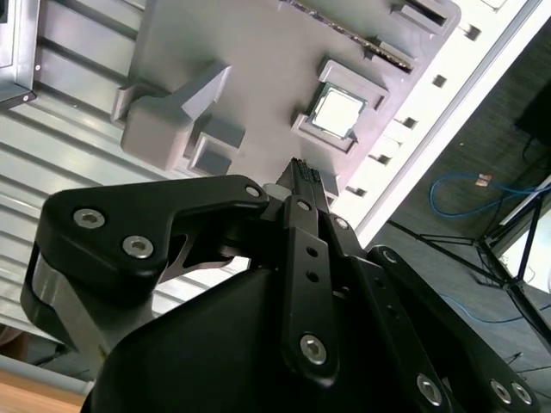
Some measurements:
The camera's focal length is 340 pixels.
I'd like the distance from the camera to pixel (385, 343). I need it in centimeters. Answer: 7.3
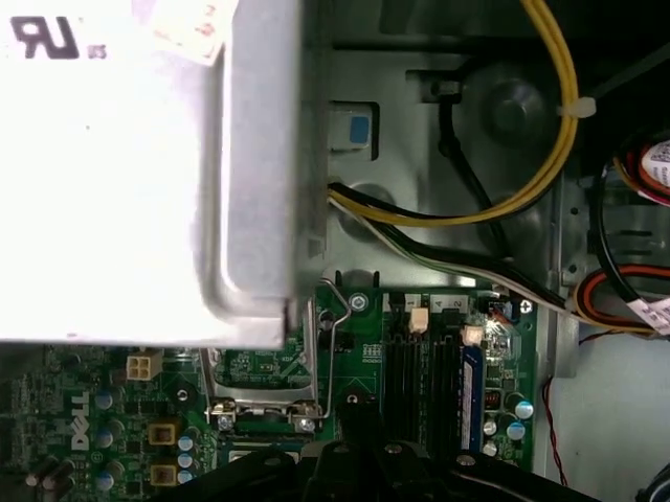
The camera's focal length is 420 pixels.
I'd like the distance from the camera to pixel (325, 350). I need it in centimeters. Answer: 18.2
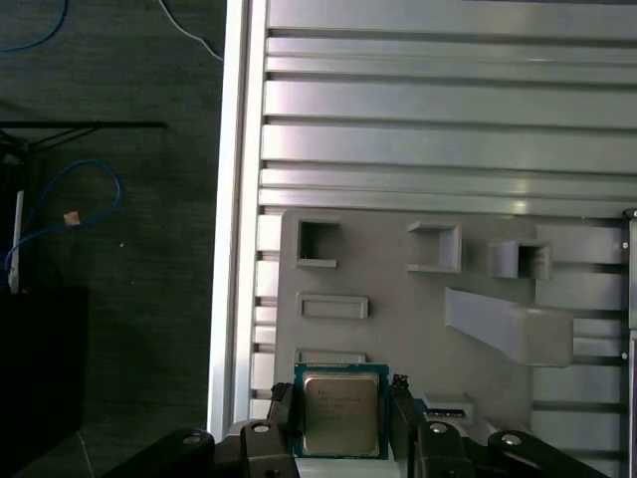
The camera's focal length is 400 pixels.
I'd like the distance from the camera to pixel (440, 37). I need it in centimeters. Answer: 34.9
